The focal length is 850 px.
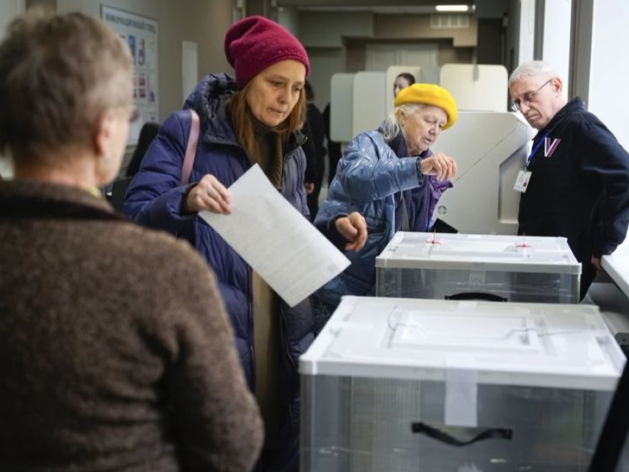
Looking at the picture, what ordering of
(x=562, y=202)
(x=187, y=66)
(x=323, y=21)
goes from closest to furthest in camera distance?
(x=562, y=202), (x=187, y=66), (x=323, y=21)

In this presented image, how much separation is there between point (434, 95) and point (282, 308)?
112 centimetres

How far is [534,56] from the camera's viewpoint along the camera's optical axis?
5.62 m

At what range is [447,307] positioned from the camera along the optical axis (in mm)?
1679

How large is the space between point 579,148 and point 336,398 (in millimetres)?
2036

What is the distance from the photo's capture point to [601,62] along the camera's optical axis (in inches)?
155

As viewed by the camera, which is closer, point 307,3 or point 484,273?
point 484,273

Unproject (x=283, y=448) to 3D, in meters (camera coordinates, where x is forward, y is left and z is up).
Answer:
(2.01, 0.07, -0.50)

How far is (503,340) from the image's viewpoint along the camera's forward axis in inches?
55.8

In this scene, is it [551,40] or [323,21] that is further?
[323,21]

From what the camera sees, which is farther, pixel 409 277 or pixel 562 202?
pixel 562 202

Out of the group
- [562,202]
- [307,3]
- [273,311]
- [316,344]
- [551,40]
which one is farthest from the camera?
[307,3]

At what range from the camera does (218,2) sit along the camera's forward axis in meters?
10.1

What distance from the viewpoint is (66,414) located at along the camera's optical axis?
914mm

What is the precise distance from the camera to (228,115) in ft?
6.29

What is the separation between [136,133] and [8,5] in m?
2.15

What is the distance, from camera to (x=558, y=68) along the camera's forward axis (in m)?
5.50

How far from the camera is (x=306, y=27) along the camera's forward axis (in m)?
14.6

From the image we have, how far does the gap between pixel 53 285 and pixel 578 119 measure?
251 centimetres

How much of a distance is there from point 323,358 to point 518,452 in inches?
12.7

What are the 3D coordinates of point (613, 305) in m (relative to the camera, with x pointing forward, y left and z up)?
(3.11, -1.08, -0.25)

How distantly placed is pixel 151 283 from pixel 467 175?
3.04 m

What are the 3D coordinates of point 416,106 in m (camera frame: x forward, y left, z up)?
(2.77, -0.33, 0.42)
